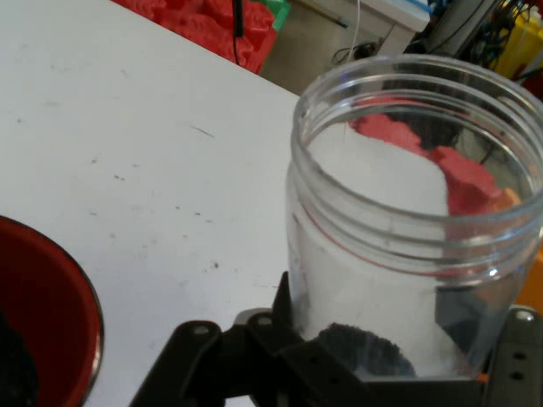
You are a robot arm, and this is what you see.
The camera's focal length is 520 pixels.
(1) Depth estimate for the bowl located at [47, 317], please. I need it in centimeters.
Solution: 29.9
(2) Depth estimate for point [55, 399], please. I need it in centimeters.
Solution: 25.8
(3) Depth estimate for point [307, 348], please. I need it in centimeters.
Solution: 11.5
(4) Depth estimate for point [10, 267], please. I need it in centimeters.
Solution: 30.2
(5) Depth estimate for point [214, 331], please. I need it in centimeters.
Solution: 13.2
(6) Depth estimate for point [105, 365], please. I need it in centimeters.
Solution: 32.6
